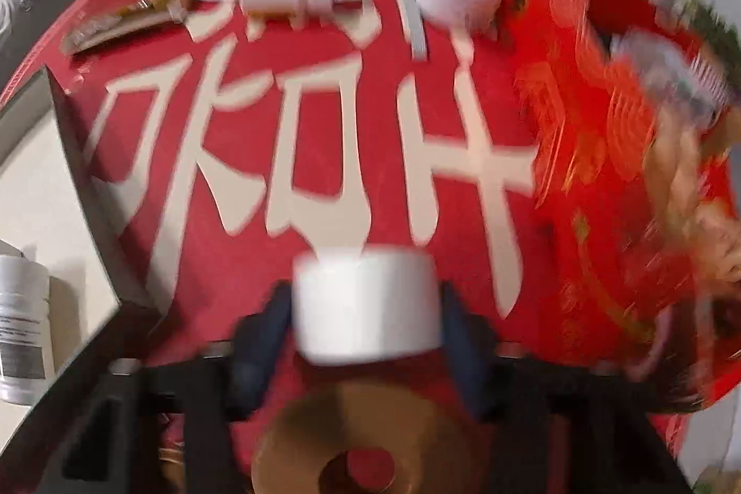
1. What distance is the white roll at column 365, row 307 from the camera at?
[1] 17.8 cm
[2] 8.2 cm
[2] 8.2 cm
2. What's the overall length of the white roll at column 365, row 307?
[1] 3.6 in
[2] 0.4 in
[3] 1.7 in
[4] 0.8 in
[3] 1.7 in
